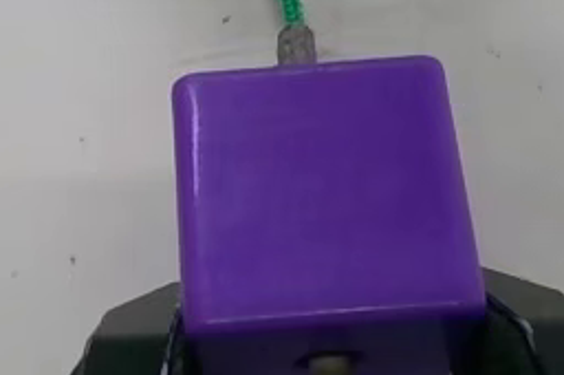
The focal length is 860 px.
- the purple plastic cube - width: 28 millimeters
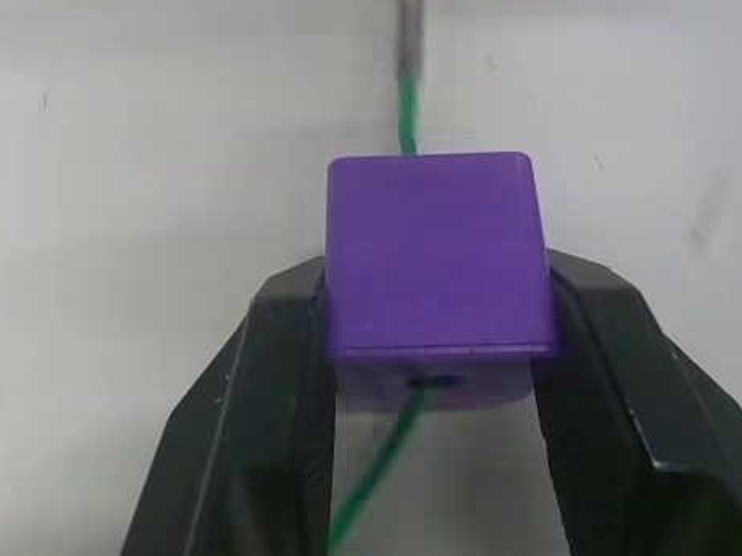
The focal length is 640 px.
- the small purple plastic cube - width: 28 millimeters
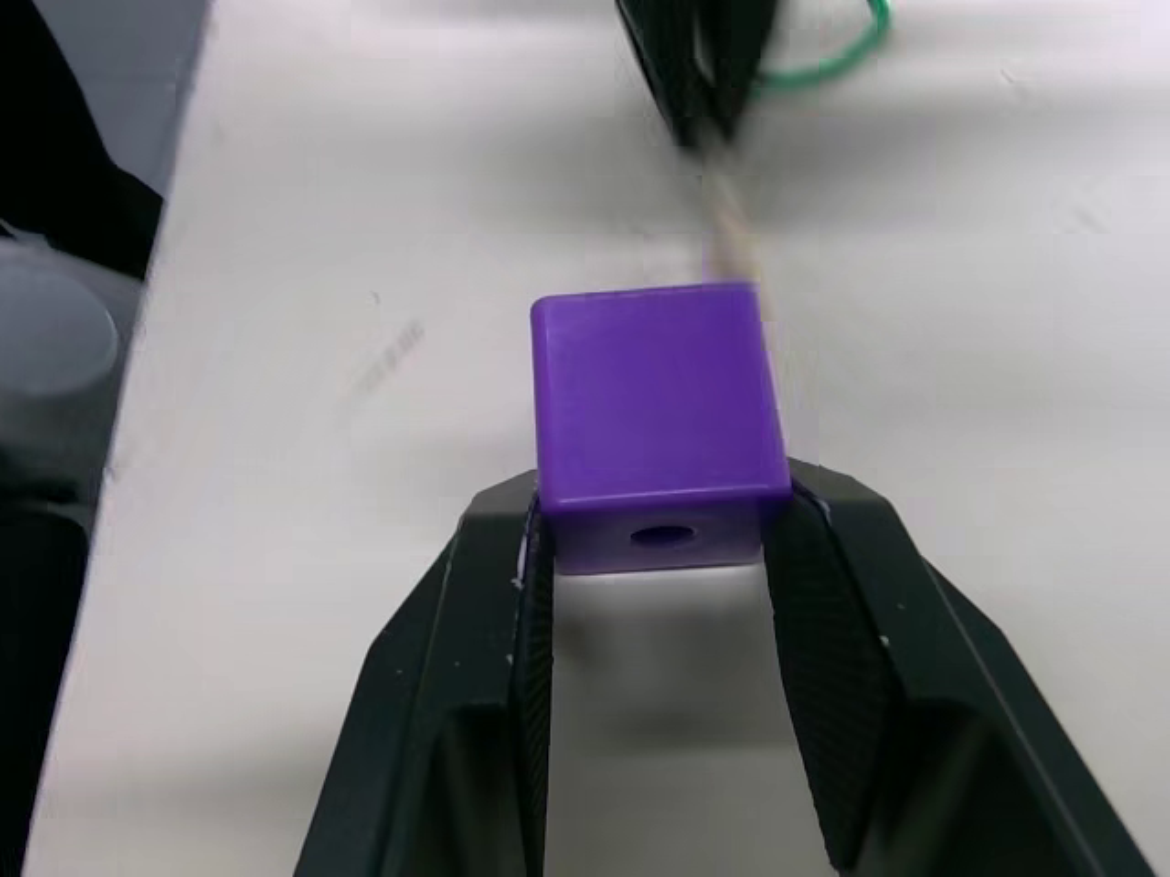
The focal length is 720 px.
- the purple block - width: 27 millimeters
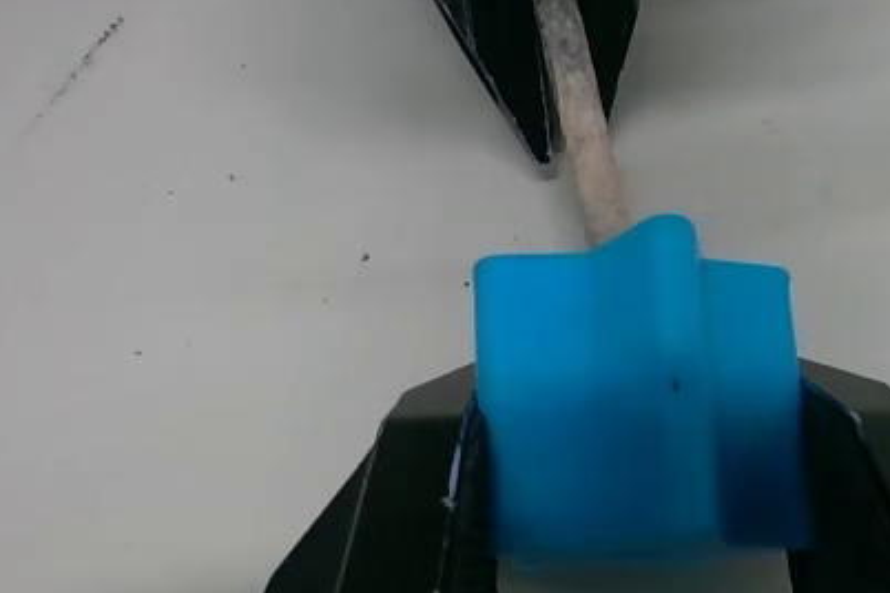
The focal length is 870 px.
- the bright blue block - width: 30 millimeters
